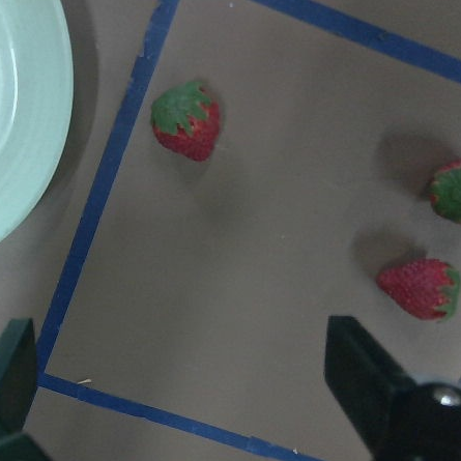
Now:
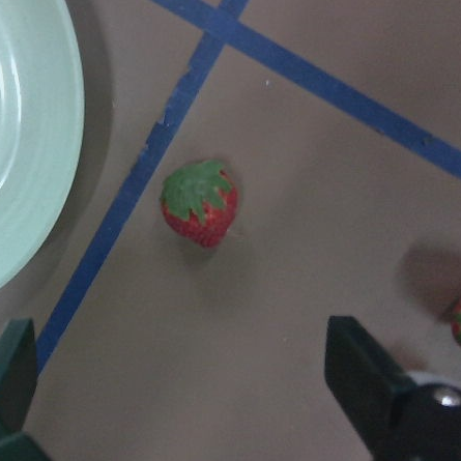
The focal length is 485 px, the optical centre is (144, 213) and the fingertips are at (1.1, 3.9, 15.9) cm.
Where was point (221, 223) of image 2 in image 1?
[207, 133]
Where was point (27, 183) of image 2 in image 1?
[31, 127]
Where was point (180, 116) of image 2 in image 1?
[158, 47]
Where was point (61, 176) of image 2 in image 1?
[60, 117]
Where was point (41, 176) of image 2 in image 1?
[43, 118]
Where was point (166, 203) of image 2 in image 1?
[156, 123]
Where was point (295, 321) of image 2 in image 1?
[288, 219]
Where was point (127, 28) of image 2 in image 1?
out of view
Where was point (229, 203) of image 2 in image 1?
[211, 115]
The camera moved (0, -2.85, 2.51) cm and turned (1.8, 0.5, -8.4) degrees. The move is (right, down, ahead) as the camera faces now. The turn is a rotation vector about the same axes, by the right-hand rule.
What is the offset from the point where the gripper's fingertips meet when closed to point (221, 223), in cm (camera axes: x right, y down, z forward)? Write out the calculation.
Match in image 1: (207, 133)
Lens distortion: small
Without the rotation = (207, 133) rotated by (-1.8, -0.5, 8.4) degrees = (212, 158)
Disparity in y = 158 - 223 = -65 px
Pixels from centre = 158 - 213 = -55 px
Depth = (focal length * move down - pixels from centre * move ahead) / disparity = (485 * (-2.85) - (-55) * 2.51) / (-65) = (-1382.25 - (-138.05)) / (-65) = -1244.2 / (-65) = 19.1 cm
Right of the camera = (x - centre x) * depth / focal length = (221 - 144) * 19.1 / 485 = 3.0 cm
Down from the camera = (y - centre y) * depth / focal length = (223 - 213) * 19.1 / 485 = 0.4 cm
Offset = (right, down, depth) - fingertips = (3.0, 0.4, 19.1) - (1.1, 3.9, 15.9) = (1.9, -3.5, 3.2) cm
Between the fingers? no
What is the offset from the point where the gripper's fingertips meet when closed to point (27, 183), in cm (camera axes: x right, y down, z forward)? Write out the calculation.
Match in image 1: (31, 127)
Lens distortion: small
Without the rotation = (31, 127) rotated by (-1.8, -0.5, 8.4) degrees = (40, 127)
Disparity in y = 127 - 183 = -56 px
Pixels from centre = 127 - 213 = -86 px
Depth = (focal length * move down - pixels from centre * move ahead) / disparity = (485 * (-2.85) - (-86) * 2.51) / (-56) = (-1382.25 - (-215.86)) / (-56) = -1166.39 / (-56) = 20.8 cm
Right of the camera = (x - centre x) * depth / focal length = (27 - 144) * 20.8 / 485 = -5.0 cm
Down from the camera = (y - centre y) * depth / focal length = (183 - 213) * 20.8 / 485 = -1.3 cm
Offset = (right, down, depth) - fingertips = (-5.0, -1.3, 20.8) - (1.1, 3.9, 15.9) = (-6.1, -5.2, 4.9) cm
Between the fingers? no
